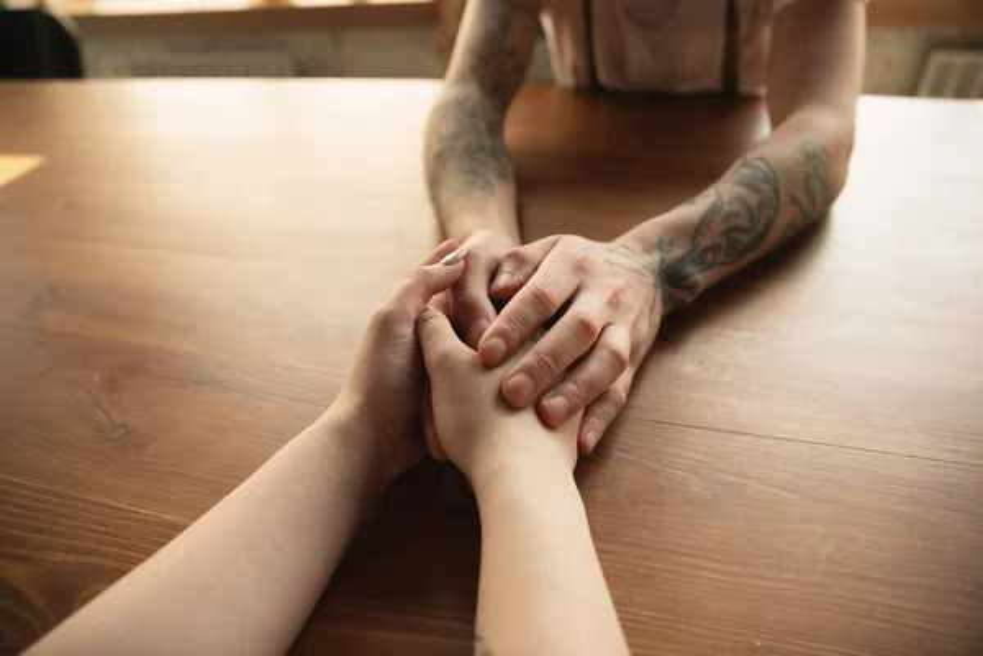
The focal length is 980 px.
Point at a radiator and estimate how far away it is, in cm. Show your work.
Location: (190, 64)
Opposite edges: (87, 64), (292, 64)
Apparent size = 292 - 87 = 205 px
Real size ≈ 60.0 cm
Depth = focal length · real size / apparent size = 980 · 60.0 / 205 = 286.8 cm
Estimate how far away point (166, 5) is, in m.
2.777
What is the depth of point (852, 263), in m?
1.210
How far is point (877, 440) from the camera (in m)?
0.986
